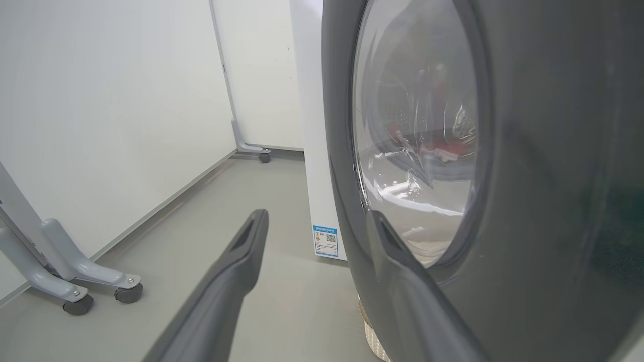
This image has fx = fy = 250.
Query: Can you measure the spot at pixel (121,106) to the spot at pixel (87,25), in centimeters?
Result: 22.2 cm
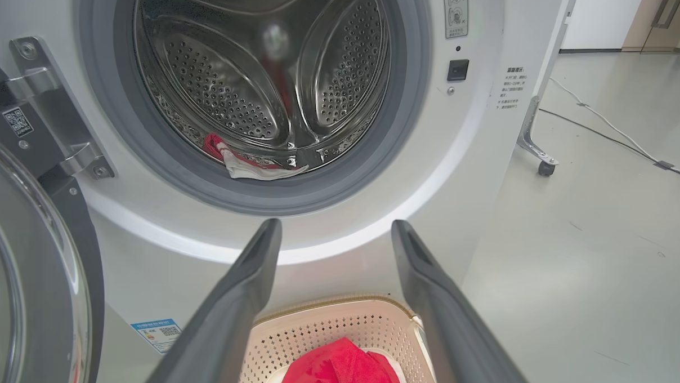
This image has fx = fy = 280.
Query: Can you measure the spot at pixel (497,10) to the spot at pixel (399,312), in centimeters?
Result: 38.9 cm
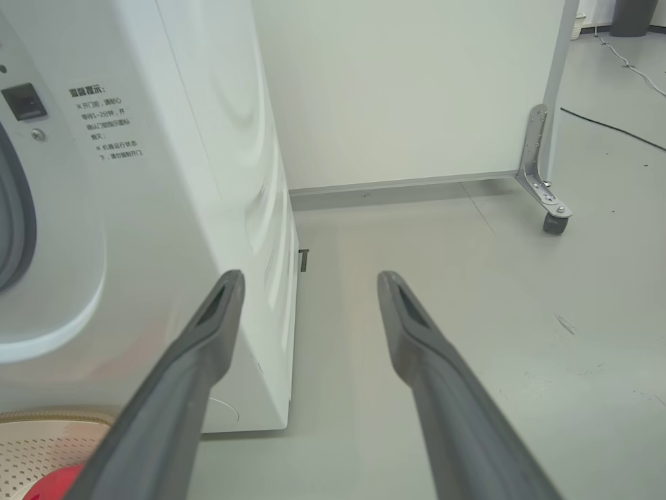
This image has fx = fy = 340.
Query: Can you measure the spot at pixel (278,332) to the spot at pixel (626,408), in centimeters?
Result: 48.7 cm
